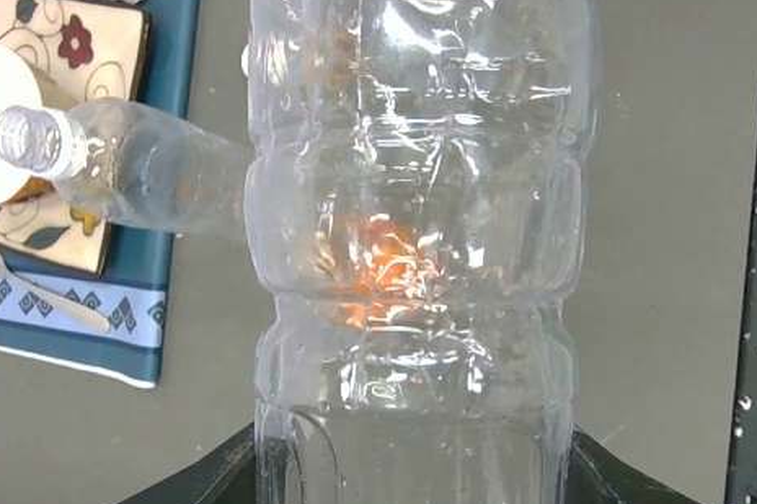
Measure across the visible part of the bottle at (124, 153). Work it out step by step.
Actual size ≈ 6.1 cm
Edge pixels: (111, 220), (134, 104)
Size in the image = √((134 − 111)² + (220 − 104)²) = 118 px
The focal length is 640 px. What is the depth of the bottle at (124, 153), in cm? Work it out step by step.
Depth = focal length × actual size ÷ size in the image = 640 × 6.1 ÷ 118 = 33.1 cm
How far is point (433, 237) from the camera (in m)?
0.11
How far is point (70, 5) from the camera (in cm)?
50.3
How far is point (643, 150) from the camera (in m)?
0.38
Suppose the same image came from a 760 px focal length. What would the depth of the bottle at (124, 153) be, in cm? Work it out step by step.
Depth = focal length × actual size ÷ size in the image = 760 × 6.1 ÷ 118 = 39.3 cm
